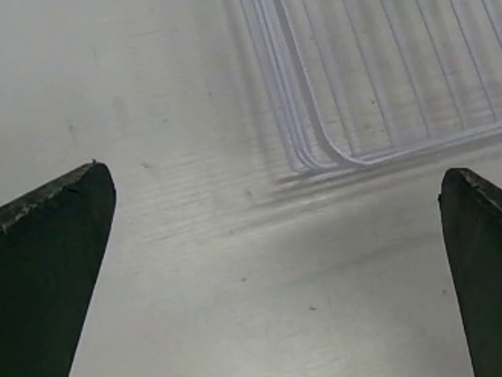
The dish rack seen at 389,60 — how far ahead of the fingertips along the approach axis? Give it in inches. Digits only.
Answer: 9.0
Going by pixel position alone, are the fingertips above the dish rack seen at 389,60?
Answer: no
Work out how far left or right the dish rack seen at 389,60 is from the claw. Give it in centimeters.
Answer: right by 7.3
